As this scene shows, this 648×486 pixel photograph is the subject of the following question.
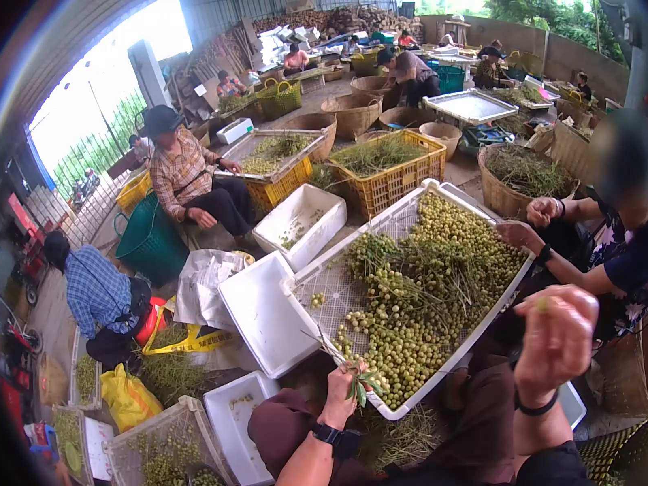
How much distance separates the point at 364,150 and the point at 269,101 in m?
2.429

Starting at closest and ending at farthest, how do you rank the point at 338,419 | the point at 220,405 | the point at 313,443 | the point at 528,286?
1. the point at 313,443
2. the point at 338,419
3. the point at 528,286
4. the point at 220,405

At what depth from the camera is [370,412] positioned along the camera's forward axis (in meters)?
0.719

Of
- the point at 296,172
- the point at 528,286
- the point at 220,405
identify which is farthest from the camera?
the point at 296,172

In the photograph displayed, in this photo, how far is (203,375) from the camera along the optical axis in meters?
0.956

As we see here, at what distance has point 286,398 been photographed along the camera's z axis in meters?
0.617

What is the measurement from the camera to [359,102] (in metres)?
2.327

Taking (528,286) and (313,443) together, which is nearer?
(313,443)

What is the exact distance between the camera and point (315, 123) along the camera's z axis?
2.075 m

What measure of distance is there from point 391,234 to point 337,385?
637 mm

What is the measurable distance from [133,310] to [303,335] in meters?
0.939

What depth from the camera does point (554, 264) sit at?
0.482 meters

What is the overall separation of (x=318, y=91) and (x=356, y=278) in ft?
13.674

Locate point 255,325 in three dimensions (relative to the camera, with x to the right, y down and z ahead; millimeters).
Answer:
(-314, 364, 1046)

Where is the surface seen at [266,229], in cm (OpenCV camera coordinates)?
(-32.3, -7.9, 136.7)

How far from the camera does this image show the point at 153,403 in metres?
0.819

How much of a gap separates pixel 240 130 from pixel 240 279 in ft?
8.931

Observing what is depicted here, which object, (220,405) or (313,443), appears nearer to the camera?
(313,443)

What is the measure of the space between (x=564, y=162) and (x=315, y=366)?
1769mm

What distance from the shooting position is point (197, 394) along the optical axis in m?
0.909

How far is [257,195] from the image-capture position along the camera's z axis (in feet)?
5.380

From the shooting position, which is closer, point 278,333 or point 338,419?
point 338,419

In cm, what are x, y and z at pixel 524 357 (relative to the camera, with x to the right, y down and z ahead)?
(18.1, 10.4, 15.3)
